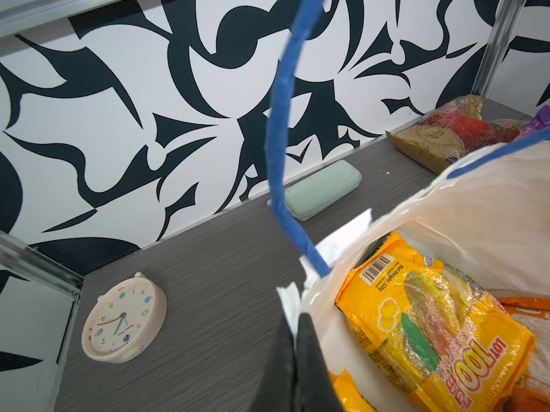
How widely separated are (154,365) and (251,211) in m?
0.307

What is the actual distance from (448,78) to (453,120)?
237 millimetres

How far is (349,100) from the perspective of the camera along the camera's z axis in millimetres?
542

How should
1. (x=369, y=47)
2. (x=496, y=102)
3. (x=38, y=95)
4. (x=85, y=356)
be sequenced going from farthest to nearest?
(x=496, y=102) > (x=369, y=47) > (x=85, y=356) > (x=38, y=95)

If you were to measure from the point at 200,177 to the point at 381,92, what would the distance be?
1.590ft

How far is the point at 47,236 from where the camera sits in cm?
50.4

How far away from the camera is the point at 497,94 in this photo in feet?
2.010

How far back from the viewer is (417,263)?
0.974 feet

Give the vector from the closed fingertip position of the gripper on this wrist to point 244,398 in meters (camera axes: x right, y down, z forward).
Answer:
(-0.048, 0.203, 0.239)

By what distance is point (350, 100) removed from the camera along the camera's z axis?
0.543m

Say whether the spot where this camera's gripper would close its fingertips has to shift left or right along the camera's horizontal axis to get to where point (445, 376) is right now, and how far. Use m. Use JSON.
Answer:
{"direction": "right", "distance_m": 0.174}

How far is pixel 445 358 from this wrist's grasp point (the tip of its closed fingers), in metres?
0.254

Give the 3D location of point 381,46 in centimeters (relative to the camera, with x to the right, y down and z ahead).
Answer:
(24.1, -33.7, 48.7)

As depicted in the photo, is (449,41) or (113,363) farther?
(449,41)

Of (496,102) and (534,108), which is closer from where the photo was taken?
(534,108)

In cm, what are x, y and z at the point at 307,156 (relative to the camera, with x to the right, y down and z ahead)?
(8.9, -12.3, 59.7)

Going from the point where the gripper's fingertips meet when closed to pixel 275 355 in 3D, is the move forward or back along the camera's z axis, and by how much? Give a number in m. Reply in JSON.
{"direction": "back", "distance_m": 0.024}

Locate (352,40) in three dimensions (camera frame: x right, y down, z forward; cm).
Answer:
(16.4, -32.7, 46.0)

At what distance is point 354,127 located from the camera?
592mm

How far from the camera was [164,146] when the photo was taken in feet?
1.549

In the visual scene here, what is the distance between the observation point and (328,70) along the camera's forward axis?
48.2cm

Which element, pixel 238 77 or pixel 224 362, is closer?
pixel 224 362

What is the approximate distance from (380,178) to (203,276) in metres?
0.430

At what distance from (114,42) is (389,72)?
0.553 metres

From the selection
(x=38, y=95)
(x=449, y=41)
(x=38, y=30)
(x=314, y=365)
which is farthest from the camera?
(x=449, y=41)

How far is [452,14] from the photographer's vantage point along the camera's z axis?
49.1 centimetres

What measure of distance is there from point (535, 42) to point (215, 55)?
75.6 cm
